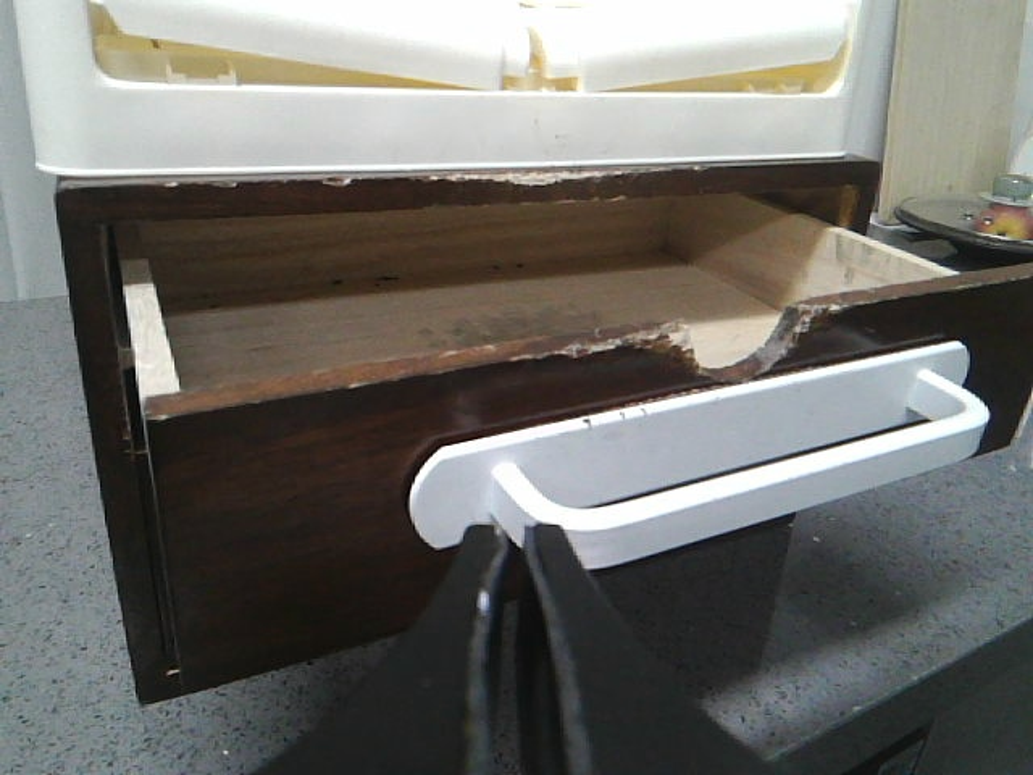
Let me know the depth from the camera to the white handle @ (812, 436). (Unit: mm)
I'd say 198 mm.

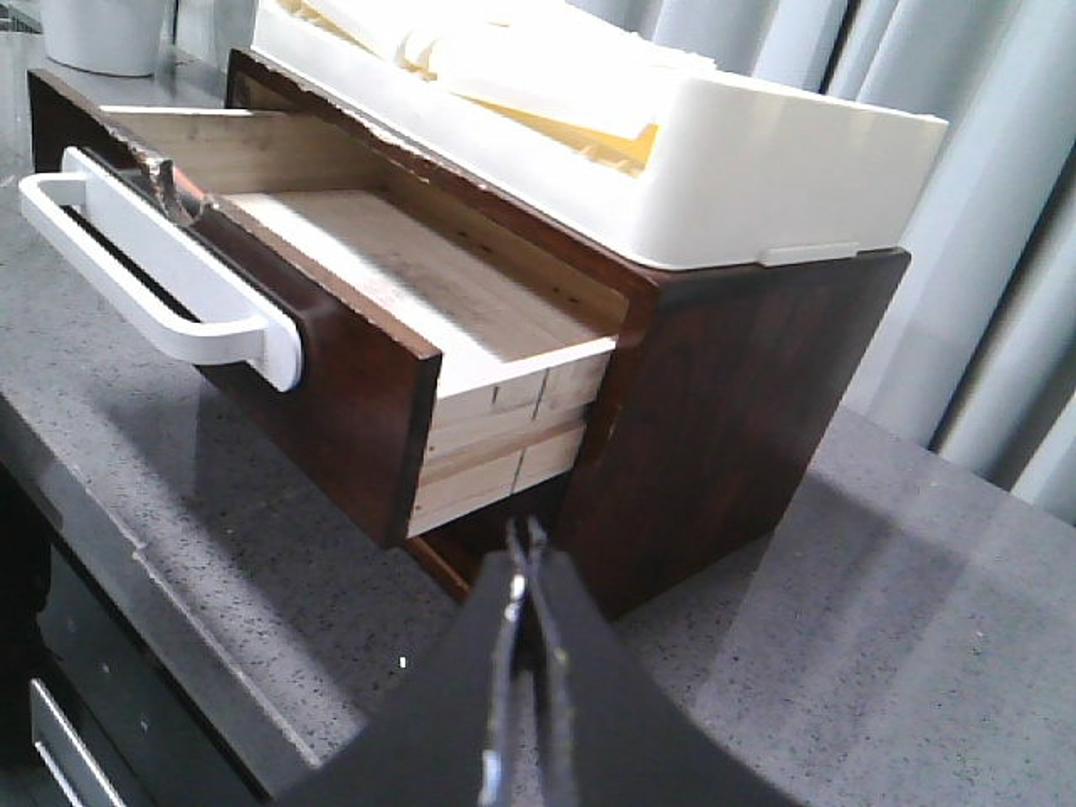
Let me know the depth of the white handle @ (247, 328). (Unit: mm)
I'd say 299 mm.

